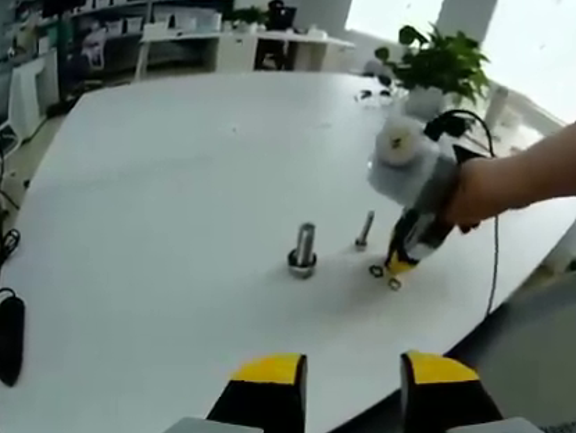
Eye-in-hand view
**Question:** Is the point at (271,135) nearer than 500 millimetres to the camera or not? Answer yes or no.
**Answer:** no

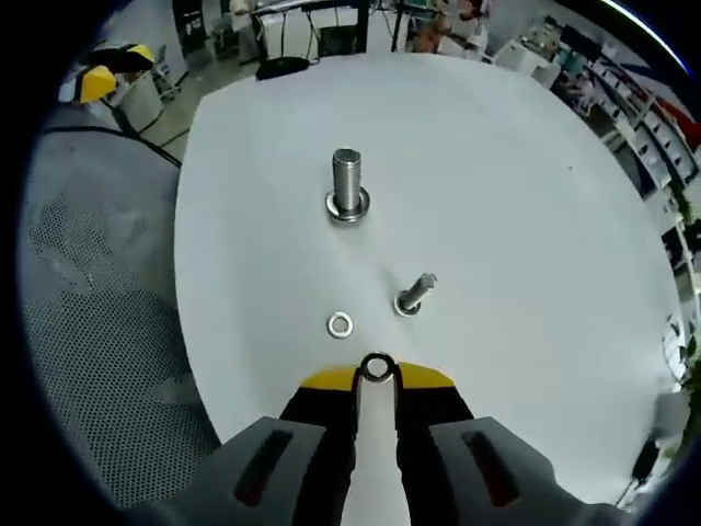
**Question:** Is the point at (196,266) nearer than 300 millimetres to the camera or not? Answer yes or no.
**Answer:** yes

